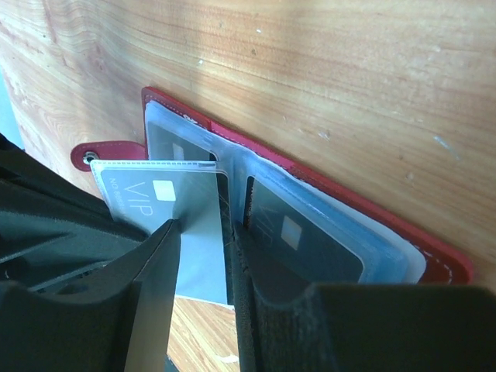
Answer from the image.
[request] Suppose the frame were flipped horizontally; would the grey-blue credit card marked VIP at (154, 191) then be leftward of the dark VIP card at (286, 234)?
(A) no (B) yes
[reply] A
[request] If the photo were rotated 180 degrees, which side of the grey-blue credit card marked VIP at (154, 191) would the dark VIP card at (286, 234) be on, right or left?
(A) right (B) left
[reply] B
